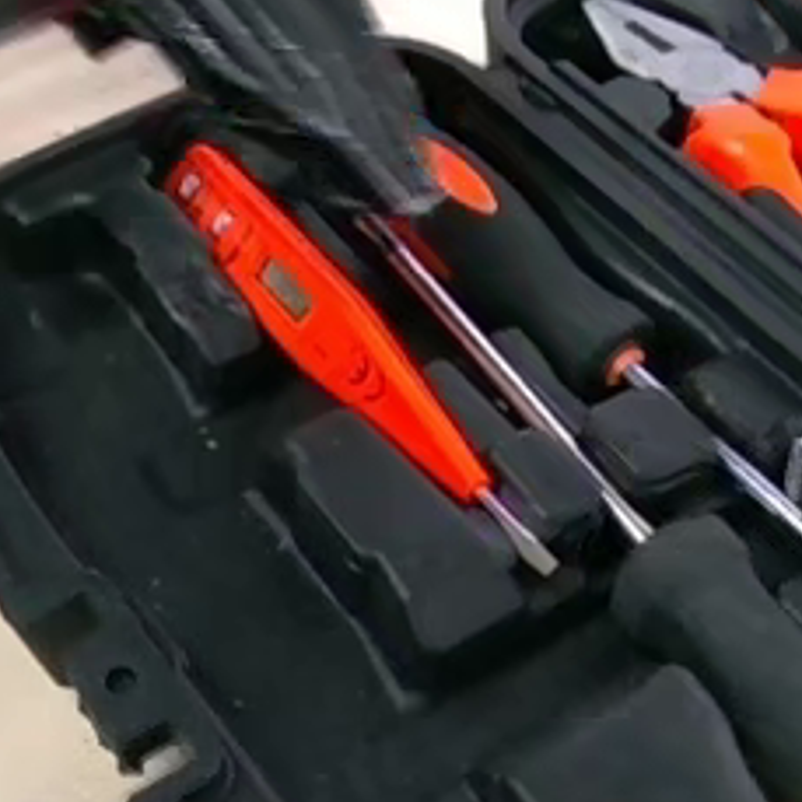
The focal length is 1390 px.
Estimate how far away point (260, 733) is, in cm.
22.2
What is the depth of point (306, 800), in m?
0.214
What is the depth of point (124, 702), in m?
0.208
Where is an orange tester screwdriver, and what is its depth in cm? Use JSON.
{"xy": [299, 285], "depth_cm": 26.7}
